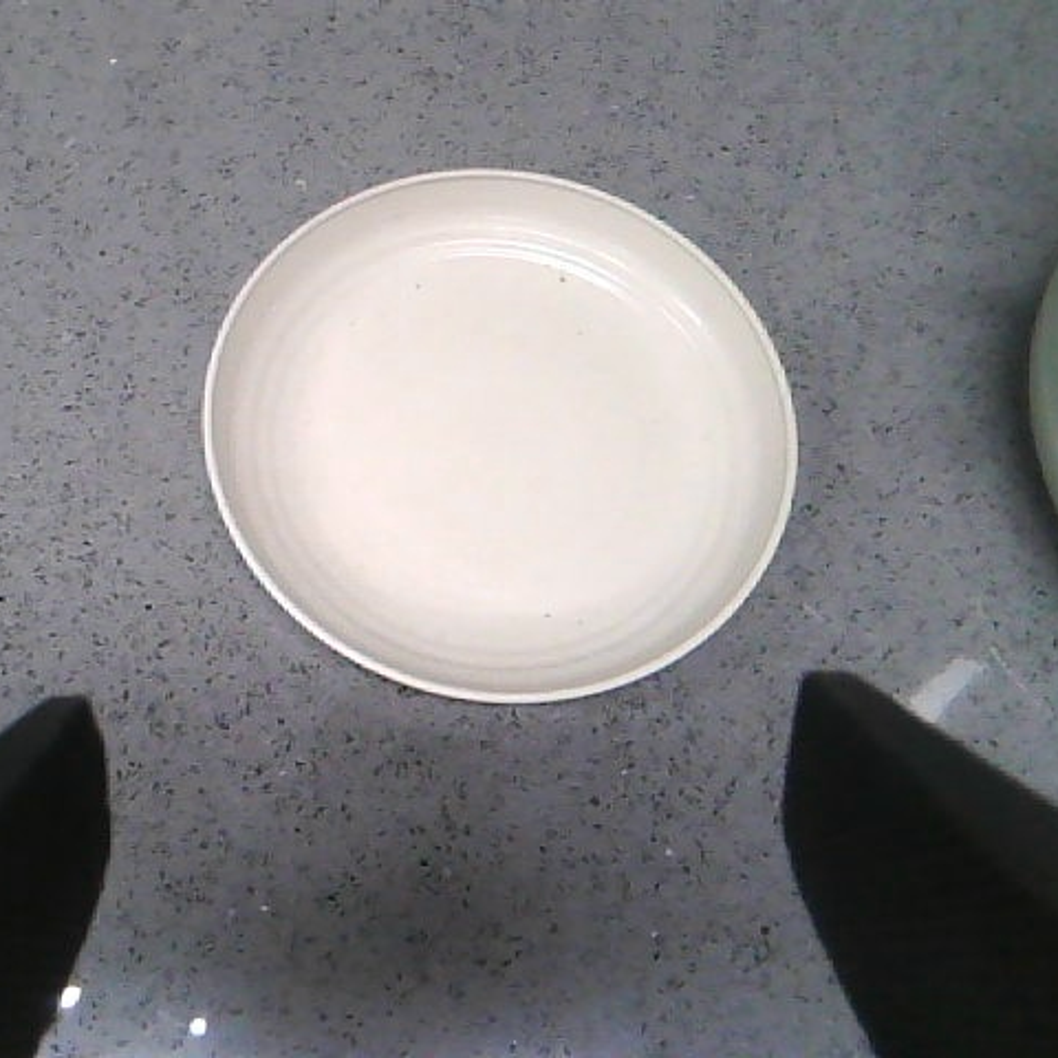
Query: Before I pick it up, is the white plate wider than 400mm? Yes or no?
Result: no
